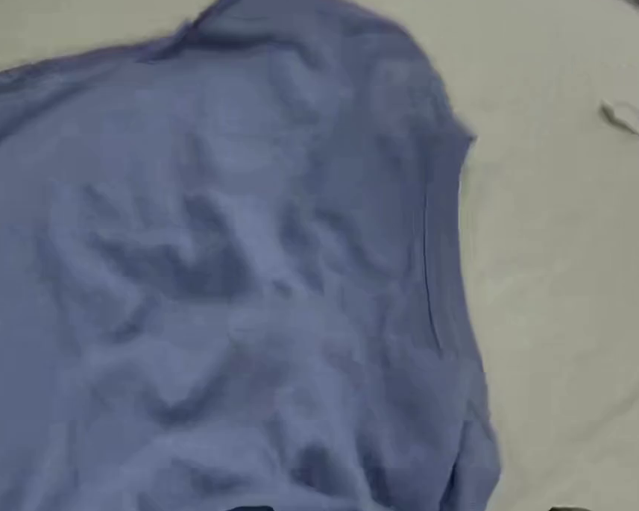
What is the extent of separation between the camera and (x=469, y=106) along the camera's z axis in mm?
304

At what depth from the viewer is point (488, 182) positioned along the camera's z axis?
0.818 ft

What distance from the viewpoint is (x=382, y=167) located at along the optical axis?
0.239 metres

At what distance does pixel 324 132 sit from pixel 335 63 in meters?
0.090

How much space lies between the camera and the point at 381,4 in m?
0.446

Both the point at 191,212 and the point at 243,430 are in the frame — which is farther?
the point at 191,212

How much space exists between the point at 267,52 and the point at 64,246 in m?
0.221

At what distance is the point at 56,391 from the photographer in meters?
0.173

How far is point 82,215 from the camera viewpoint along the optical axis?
0.247 m

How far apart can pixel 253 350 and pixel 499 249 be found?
0.139m

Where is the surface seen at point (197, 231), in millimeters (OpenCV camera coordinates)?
(-64, -14, 221)

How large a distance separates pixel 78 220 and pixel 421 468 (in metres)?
0.240

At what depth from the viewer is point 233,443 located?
0.446ft

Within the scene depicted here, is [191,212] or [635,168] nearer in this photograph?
[191,212]

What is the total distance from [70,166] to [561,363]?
13.25 inches

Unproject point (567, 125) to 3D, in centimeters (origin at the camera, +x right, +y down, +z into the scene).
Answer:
(19.4, -11.4, 29.7)

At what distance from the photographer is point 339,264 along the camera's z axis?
20.5 centimetres

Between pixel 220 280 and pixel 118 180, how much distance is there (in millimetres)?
122

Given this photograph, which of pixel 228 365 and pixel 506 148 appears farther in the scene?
pixel 506 148

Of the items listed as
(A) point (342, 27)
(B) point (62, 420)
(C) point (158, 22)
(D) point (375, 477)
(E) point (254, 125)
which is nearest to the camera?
(D) point (375, 477)

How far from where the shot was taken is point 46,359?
0.184 meters

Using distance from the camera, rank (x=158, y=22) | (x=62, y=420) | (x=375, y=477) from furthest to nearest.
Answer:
1. (x=158, y=22)
2. (x=62, y=420)
3. (x=375, y=477)

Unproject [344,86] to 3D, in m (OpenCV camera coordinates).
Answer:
(0.014, -0.130, 0.312)
